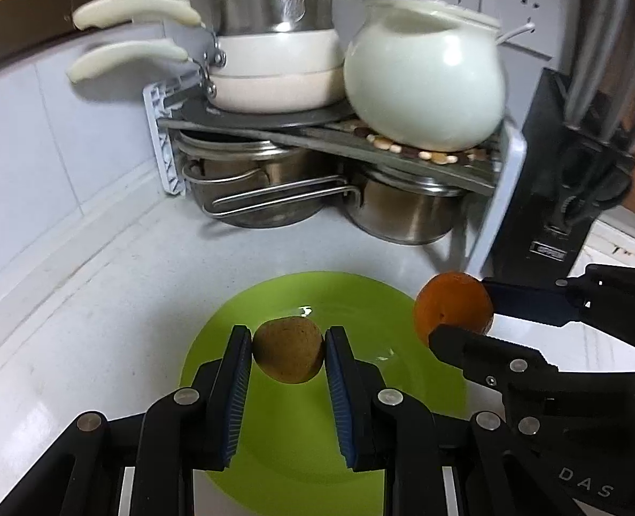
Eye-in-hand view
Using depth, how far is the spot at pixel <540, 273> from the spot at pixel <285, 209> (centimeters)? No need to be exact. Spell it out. twenty-nine centimetres
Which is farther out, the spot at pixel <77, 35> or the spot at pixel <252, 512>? the spot at pixel <77, 35>
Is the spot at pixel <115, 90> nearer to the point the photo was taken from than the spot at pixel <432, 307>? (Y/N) N
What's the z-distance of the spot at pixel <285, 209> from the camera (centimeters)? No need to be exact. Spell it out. thirty-seven centimetres
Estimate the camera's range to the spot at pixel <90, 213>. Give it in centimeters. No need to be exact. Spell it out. thirty-two centimetres
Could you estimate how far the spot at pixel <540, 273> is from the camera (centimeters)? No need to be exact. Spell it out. twenty-nine centimetres
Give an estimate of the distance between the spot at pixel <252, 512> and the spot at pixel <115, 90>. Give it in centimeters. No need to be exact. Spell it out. forty-four centimetres
